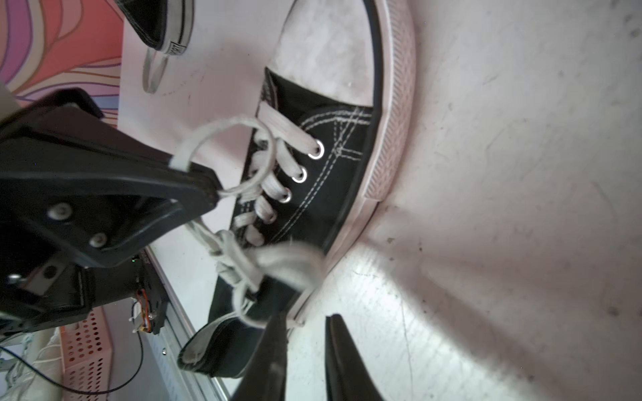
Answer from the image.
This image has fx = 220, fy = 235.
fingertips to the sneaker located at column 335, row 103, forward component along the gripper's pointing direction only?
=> 2 in
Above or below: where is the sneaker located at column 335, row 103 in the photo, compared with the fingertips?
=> above
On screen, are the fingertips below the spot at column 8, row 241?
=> yes
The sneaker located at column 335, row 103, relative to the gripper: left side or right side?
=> right
